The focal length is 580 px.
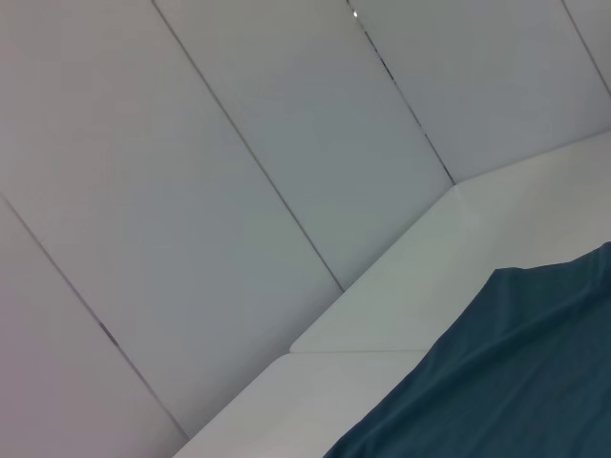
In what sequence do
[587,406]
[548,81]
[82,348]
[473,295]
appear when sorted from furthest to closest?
[548,81] → [82,348] → [473,295] → [587,406]

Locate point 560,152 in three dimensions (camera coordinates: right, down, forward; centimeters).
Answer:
(46.5, -14.7, 108.7)

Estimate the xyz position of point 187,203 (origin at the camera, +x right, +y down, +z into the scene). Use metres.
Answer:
(-0.214, -0.048, 1.006)

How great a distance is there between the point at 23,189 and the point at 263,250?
40.4 centimetres

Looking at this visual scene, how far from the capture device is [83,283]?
0.909 metres

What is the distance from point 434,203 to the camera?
4.215 ft

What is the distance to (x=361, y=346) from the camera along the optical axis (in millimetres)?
828

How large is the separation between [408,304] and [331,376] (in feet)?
0.525

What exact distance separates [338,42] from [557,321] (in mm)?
814

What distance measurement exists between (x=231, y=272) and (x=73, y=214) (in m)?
0.277

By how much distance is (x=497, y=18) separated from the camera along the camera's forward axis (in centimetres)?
104.0

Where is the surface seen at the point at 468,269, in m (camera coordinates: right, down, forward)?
(0.231, 0.057, 0.852)

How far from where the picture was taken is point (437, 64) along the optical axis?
1.172 meters

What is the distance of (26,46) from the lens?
90.0cm

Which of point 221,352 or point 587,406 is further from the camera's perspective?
point 221,352

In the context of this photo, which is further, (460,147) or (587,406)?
(460,147)

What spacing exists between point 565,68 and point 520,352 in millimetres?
645

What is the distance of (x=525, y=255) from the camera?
2.564 ft

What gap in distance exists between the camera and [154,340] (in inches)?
37.46

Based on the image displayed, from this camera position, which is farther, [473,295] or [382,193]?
[382,193]

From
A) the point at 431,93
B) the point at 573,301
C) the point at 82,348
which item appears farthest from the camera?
the point at 431,93

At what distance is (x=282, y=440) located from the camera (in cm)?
71.6

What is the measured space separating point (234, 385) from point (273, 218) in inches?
12.16
